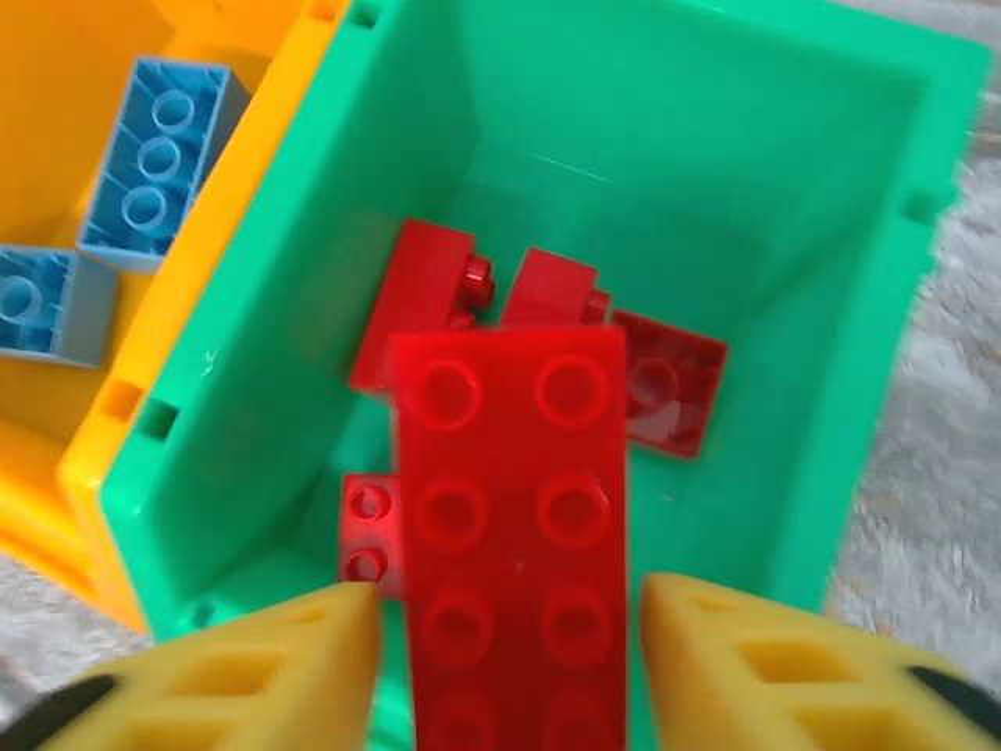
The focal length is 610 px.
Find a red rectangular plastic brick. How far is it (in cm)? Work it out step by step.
Pixel: (512, 415)
Opposite edges: (403, 539), (624, 538)
Size in the image = √((624 − 403)² + (539 − 538)²) = 221 px
True size ≈ 2.7 cm
Distance from the camera = focal length × true size / size in the image = 610 × 2.7 / 221 = 7.5 cm
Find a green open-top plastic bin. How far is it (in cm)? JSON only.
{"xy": [745, 157], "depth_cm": 14.5}
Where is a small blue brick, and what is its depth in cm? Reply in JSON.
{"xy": [57, 293], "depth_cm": 18.0}
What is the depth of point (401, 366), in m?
0.074
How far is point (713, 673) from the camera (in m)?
0.066
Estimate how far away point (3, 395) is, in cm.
19.3
